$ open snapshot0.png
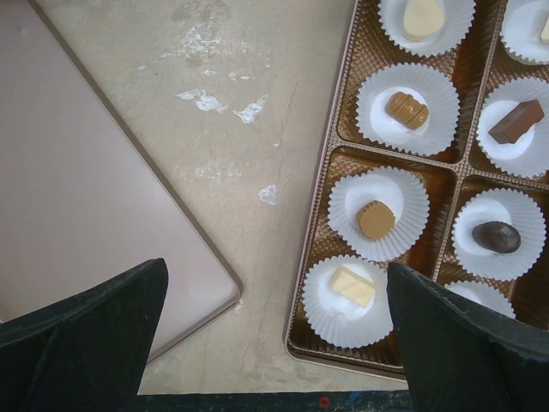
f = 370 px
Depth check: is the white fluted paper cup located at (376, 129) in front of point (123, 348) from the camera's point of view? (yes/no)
No.

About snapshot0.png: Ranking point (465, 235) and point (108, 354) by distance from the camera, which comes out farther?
Of the two, point (465, 235) and point (108, 354), the farther is point (465, 235).

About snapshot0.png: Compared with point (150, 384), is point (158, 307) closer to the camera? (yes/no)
Yes.

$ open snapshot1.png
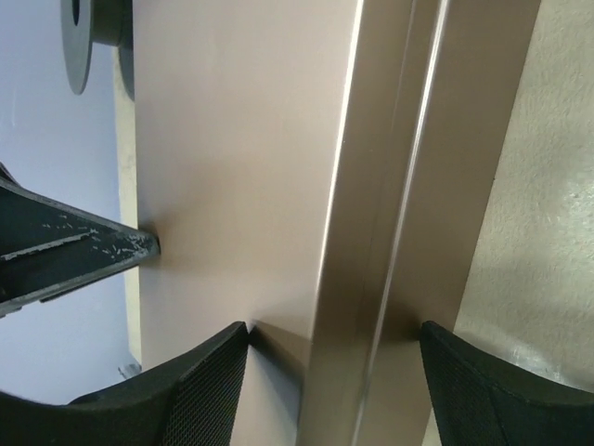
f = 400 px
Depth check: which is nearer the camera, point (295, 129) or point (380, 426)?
In the comparison between point (295, 129) and point (380, 426), the closer to the camera is point (295, 129).

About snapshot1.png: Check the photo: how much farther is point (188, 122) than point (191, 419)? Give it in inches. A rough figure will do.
The difference in camera distance, point (188, 122) minus point (191, 419), is 4 inches.

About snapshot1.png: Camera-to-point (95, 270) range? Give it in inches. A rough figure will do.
The depth of point (95, 270) is 9 inches.

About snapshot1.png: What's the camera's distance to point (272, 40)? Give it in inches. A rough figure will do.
Measured from the camera, point (272, 40) is 5 inches away.

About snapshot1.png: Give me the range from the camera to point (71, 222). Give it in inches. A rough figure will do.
The depth of point (71, 222) is 9 inches.

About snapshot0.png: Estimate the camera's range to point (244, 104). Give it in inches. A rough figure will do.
The range from the camera to point (244, 104) is 12 inches.

